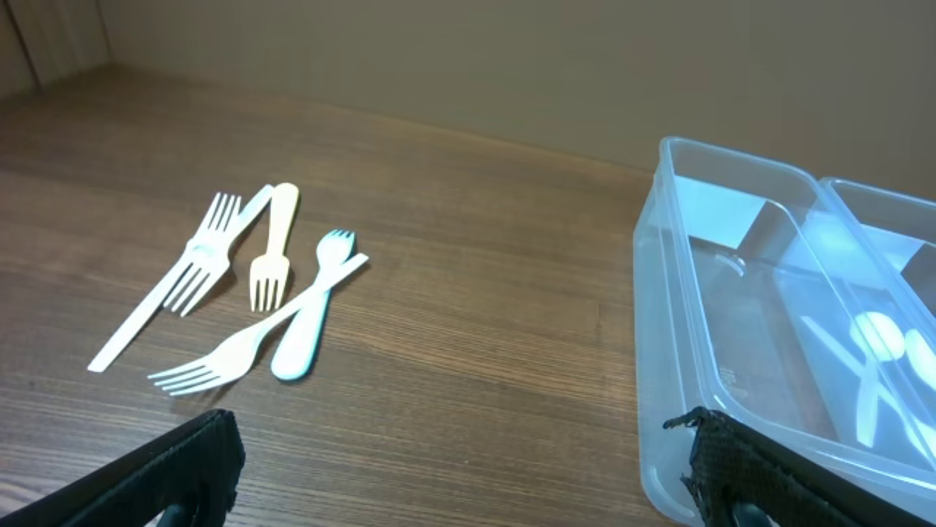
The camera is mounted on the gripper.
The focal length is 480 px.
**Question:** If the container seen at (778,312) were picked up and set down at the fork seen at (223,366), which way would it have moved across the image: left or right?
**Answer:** left

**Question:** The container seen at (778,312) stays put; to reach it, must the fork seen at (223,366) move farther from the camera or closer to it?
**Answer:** farther

